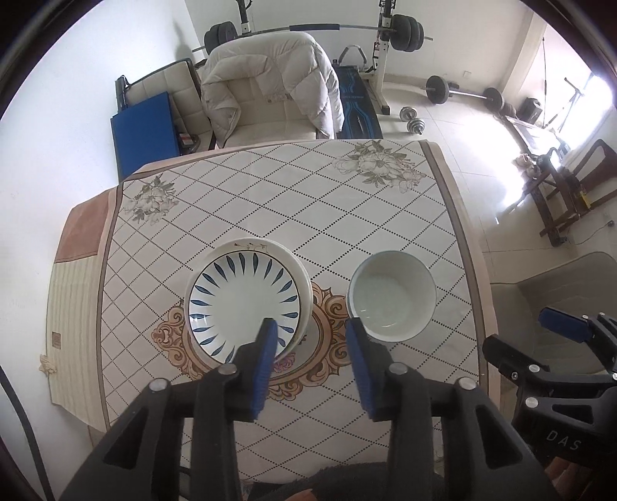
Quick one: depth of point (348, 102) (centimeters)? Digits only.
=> 129.1
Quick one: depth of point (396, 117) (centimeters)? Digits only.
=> 146.0
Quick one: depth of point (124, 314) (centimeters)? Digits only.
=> 37.6
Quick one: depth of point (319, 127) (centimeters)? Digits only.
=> 87.1
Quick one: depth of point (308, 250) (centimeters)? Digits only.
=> 39.6
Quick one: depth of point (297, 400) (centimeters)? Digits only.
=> 31.9
